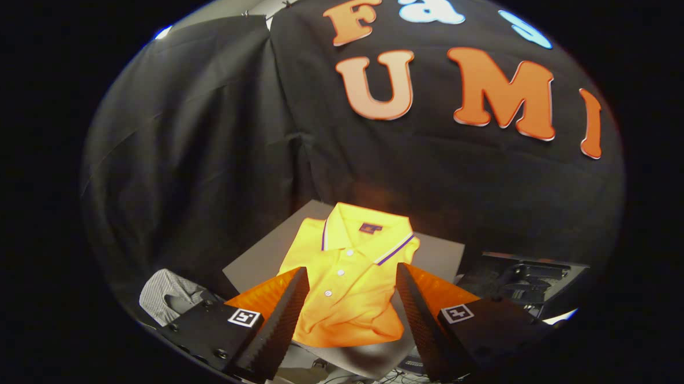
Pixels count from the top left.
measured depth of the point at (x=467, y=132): 53 centimetres.
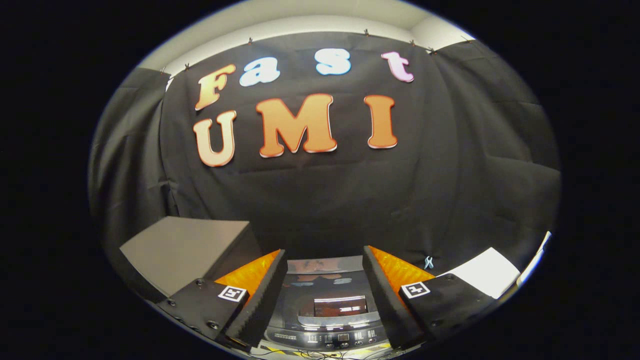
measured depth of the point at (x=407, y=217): 83 centimetres.
